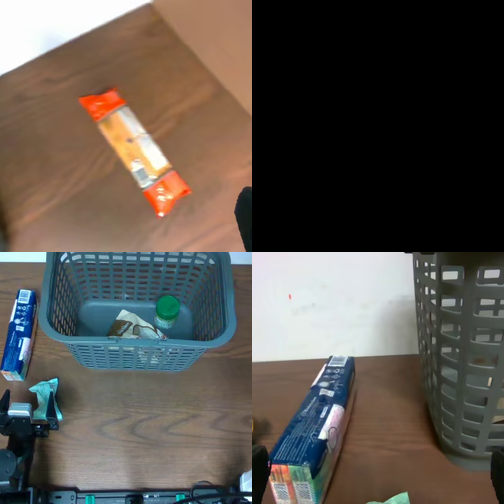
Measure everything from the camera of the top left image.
What's the orange packet located at (134, 151)'s width?
Options: 0.421 meters | 0.246 meters | 0.143 meters | 0.083 meters
0.083 meters

Camera-to-orange packet located at (134, 151) range?
Options: 0.244 meters | 1.042 meters | 2.153 meters | 0.504 meters
0.504 meters

Figure out the length of the orange packet located at (134, 151).
Options: 0.174 meters | 0.301 meters | 0.900 meters | 0.520 meters
0.301 meters

